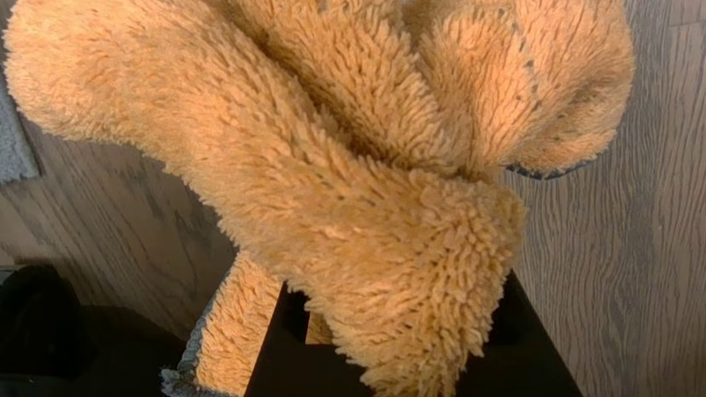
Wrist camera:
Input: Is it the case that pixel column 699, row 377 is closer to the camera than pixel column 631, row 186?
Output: no
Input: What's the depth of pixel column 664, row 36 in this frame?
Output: 416 millimeters
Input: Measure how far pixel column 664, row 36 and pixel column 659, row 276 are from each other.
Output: 226 millimeters
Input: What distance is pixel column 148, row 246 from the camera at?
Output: 502 millimeters
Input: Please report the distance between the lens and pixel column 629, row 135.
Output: 453 millimeters
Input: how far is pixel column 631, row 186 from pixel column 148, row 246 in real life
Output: 436 millimeters
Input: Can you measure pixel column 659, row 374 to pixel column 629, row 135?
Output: 275 millimeters
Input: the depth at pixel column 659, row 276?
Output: 516 millimeters
